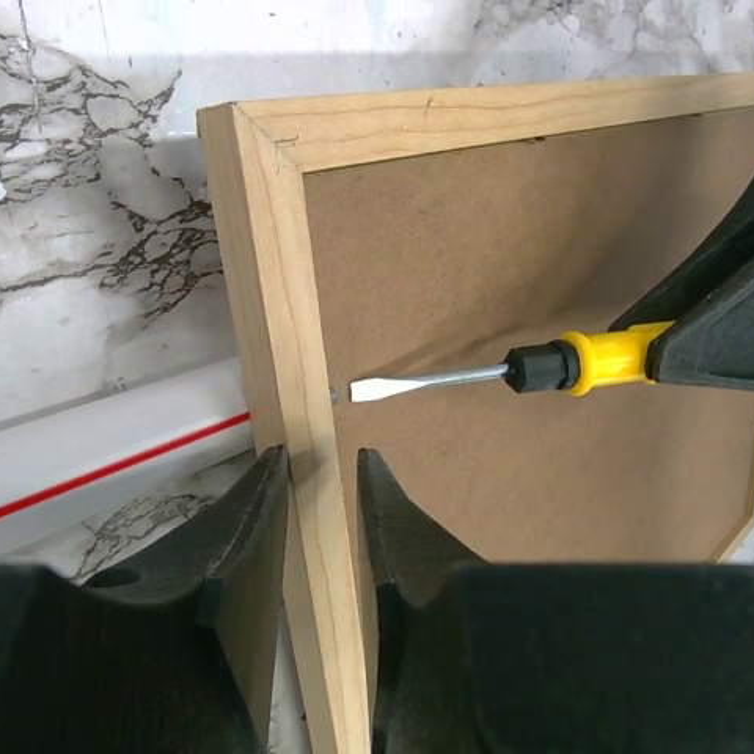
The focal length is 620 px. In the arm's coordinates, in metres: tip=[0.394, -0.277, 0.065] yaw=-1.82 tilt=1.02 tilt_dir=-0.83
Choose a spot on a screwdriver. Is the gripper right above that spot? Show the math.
Screwdriver: pixel (577, 362)
Where the gripper would land: (308, 458)
Gap right in the image ≈ 0.078 m
Gap up in the image ≈ 0.022 m
Image right, in the arm's axes = (cos(yaw), sin(yaw)) = (cos(-1.82), sin(-1.82)) = (-0.247, -0.969)
Image up, in the arm's axes = (-sin(yaw), cos(yaw)) = (0.969, -0.247)
Move = gap right · image right + gap up · image up = 0.078 · (-0.247, -0.969) + 0.022 · (0.969, -0.247) = (0.002, -0.081) m
Goal = tip + move = (0.394, -0.277) + (0.002, -0.081) = (0.396, -0.358) m
Length of the move = √(0.002² + (-0.081)²) = 0.081 m
Lined up (within 0.02 m)? 0.081 ≥ 0.02, so no
